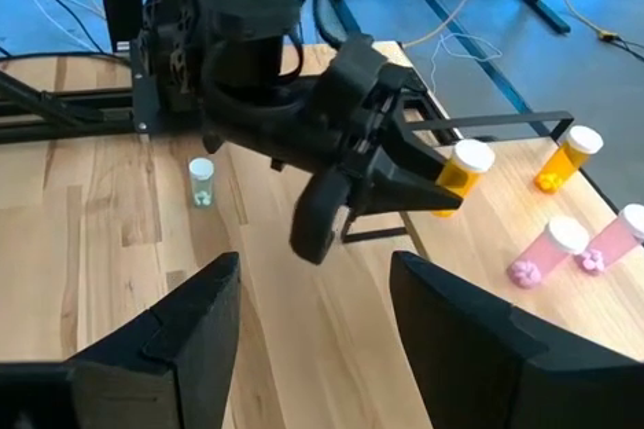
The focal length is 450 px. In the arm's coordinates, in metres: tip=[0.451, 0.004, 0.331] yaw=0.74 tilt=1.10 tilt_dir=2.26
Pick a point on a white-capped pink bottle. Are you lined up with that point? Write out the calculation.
White-capped pink bottle: pixel (636, 227)
Where the gripper would land if it went straight down: below the image
Error right in the image ≈ 0.250 m
Error up in the image ≈ 0.129 m
Image right, in the arm's axes = (cos(yaw), sin(yaw)) = (cos(0.74), sin(0.74)) = (0.738, 0.674)
Image up, in the arm's axes = (-sin(yaw), cos(yaw)) = (-0.674, 0.738)
Move = error right × image right + error up × image up = 0.250 × (0.738, 0.674) + 0.129 × (-0.674, 0.738) = (0.098, 0.264) m
Goal = tip + move = (0.451, 0.004) + (0.098, 0.264) = (0.549, 0.268) m
Distance to move = √(0.098² + 0.264²) = 0.282 m
Lined up (within 0.02 m)? 0.282 ≥ 0.02, so no
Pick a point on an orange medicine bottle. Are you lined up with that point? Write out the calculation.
Orange medicine bottle: pixel (581, 145)
Where the gripper would land if it went straight down: below the image
Error right in the image ≈ 0.249 m
Error up in the image ≈ 0.212 m
Image right, in the arm's axes = (cos(yaw), sin(yaw)) = (cos(0.74), sin(0.74)) = (0.738, 0.674)
Image up, in the arm's axes = (-sin(yaw), cos(yaw)) = (-0.674, 0.738)
Move = error right × image right + error up × image up = 0.249 × (0.738, 0.674) + 0.212 × (-0.674, 0.738) = (0.041, 0.324) m
Goal = tip + move = (0.451, 0.004) + (0.041, 0.324) = (0.492, 0.328) m
Distance to move = √(0.041² + 0.324²) = 0.327 m
Lined up (within 0.02 m)? 0.327 ≥ 0.02, so no
